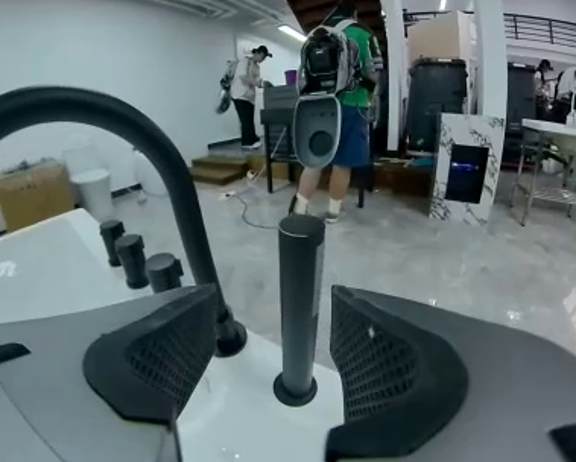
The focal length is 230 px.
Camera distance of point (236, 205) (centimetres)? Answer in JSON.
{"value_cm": 211.9}
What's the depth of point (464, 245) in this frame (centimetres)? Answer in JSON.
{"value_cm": 139.1}
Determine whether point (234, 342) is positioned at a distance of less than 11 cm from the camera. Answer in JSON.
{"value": false}
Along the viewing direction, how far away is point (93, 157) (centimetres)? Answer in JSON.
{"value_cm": 186.5}
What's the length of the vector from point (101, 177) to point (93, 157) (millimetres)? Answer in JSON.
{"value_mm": 438}
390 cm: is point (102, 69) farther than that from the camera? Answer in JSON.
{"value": false}
